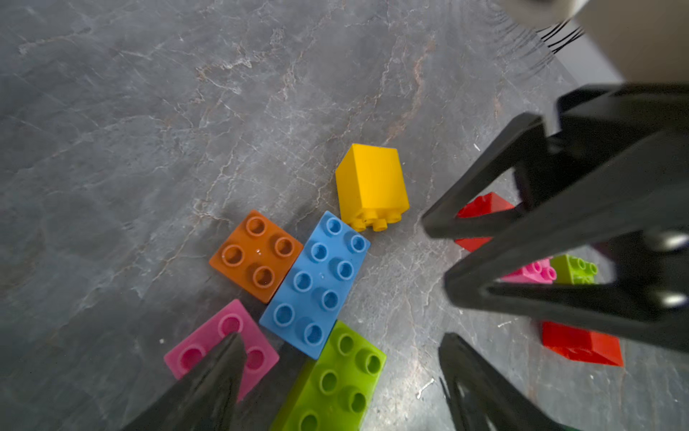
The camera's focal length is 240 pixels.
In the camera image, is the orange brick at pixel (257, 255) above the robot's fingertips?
Yes.

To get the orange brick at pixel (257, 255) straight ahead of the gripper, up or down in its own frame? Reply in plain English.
It's up.

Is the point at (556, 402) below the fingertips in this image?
Yes.

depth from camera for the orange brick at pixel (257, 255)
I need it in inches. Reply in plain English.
It's 4.5 inches away.

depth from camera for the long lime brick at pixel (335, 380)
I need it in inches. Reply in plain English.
It's 4.3 inches away.

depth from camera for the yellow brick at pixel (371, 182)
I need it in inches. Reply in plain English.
It's 5.5 inches away.

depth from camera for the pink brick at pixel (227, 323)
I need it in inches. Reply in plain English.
It's 4.0 inches away.

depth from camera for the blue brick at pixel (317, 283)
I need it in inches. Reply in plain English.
It's 4.8 inches away.

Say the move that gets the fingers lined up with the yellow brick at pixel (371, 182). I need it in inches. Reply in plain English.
I'd say 0.7 inches right and 1.6 inches up.

